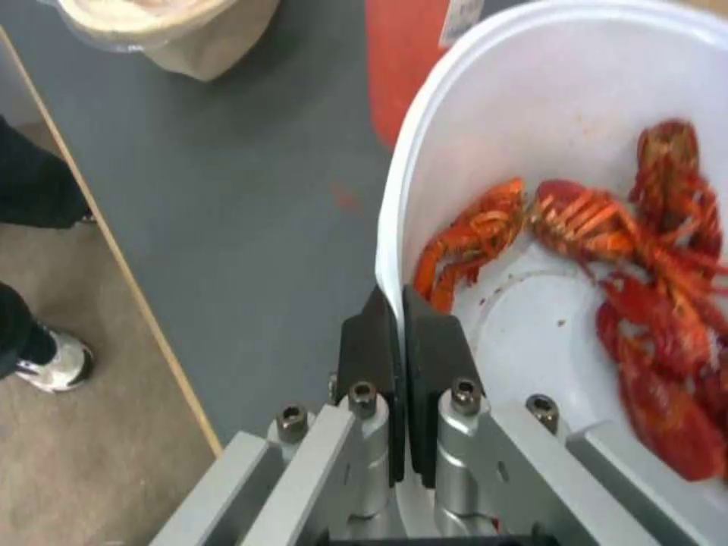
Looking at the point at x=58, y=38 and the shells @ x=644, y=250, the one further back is the point at x=58, y=38.
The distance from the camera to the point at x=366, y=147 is 10.4 inches.
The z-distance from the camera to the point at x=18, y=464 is 36.8 inches.
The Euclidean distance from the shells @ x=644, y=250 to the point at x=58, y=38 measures 17.1 inches.
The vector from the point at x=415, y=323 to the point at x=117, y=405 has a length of 44.3 inches.
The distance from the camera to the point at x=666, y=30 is 6.0 inches.
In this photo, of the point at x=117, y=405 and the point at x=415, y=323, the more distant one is the point at x=117, y=405.
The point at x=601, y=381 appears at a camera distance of 7.8 inches.
